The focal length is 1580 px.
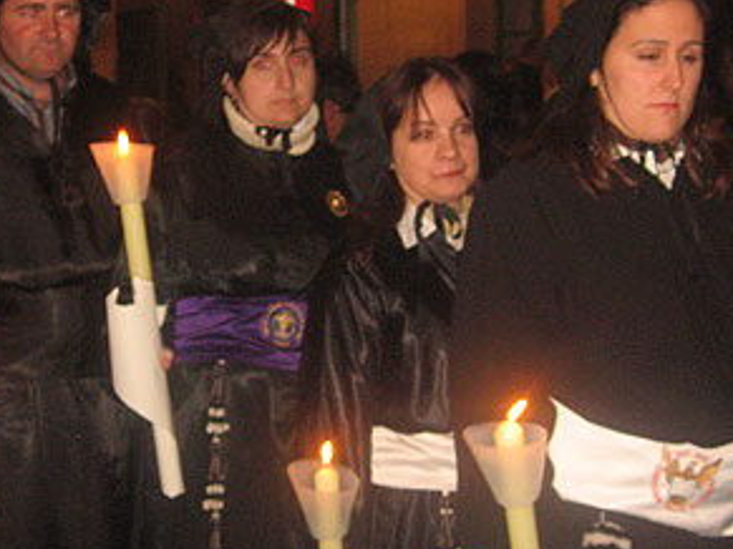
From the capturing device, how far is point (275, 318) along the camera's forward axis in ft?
14.2

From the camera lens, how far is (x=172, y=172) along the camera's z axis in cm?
452

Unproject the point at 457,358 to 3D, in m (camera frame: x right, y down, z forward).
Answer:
(0.18, 0.17, 3.15)

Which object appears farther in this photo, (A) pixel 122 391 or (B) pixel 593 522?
(A) pixel 122 391

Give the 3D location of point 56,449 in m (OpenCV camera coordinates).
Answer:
(-0.84, 0.48, 4.30)

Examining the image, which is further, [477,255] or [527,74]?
[527,74]

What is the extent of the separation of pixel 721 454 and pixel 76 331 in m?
1.98

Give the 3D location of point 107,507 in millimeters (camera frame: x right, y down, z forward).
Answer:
(-716, 643, 4358)

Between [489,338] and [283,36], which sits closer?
[489,338]

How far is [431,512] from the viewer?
150 inches

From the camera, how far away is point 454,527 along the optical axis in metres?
3.77

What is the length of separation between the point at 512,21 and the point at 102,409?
13.6m

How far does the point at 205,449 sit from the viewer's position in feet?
13.9

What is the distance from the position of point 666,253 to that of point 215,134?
1.78m

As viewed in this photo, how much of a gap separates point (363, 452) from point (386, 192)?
0.63 m

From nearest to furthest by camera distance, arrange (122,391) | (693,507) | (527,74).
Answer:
(693,507)
(122,391)
(527,74)

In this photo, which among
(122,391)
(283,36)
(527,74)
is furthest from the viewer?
(527,74)

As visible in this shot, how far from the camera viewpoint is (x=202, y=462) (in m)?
4.24

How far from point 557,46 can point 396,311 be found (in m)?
0.85

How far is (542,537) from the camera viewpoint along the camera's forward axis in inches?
123

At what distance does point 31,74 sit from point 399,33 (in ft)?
48.2

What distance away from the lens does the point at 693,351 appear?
3.05m

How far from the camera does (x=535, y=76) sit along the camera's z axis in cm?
1057
